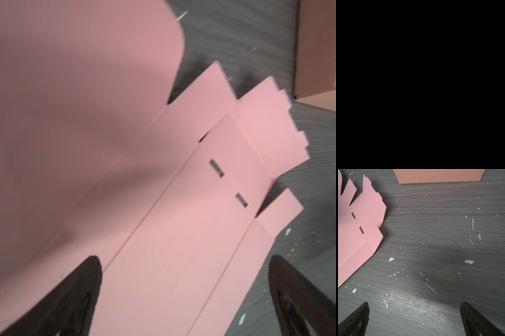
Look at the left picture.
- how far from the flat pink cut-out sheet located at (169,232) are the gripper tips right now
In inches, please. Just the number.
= 2.1
